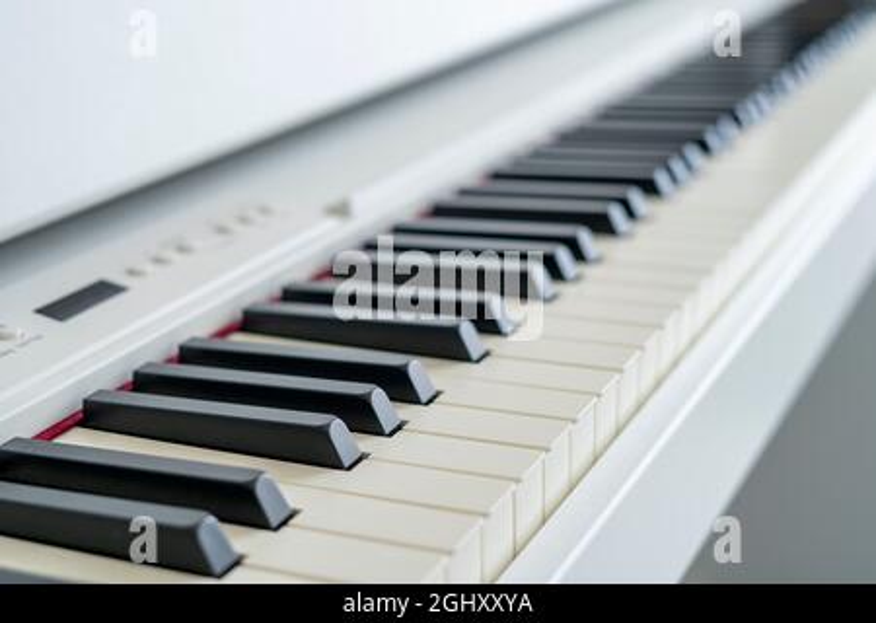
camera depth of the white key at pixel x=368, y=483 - 606 millimeters.
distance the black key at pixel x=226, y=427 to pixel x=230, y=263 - 133 millimeters.
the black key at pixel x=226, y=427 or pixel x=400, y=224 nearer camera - The black key at pixel x=226, y=427.
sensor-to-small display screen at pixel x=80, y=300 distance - 702 millimeters.
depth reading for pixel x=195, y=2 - 768 millimeters.
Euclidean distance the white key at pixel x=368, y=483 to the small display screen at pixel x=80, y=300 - 148 millimeters.
